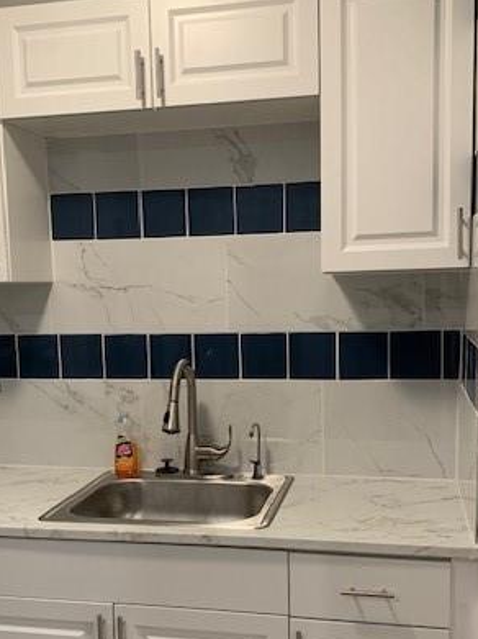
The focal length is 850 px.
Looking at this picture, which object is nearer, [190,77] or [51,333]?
[190,77]

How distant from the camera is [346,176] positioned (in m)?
2.21

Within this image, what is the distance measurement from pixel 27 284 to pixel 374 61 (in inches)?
49.5

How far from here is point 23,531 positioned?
210cm

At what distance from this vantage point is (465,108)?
213cm

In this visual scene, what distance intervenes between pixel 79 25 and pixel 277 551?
1471mm

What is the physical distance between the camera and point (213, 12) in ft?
7.43

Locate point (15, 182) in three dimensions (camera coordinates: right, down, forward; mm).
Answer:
(-650, -396, 2491)

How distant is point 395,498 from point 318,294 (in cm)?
64

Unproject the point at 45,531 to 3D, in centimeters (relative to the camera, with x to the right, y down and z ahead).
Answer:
(-49, 53, 209)

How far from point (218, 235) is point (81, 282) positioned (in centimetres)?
47

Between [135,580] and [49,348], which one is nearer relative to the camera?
[135,580]

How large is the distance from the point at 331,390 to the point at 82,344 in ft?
2.65

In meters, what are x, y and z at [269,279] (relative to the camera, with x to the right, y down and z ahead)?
(0.09, -0.12, 2.59)

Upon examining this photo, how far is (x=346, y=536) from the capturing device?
198cm

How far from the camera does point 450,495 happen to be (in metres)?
2.36

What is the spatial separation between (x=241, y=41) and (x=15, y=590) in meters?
1.52

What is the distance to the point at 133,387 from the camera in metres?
2.69

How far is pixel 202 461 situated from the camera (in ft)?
8.54

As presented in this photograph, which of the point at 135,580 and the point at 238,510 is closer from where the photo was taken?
the point at 135,580

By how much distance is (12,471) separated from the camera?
272cm
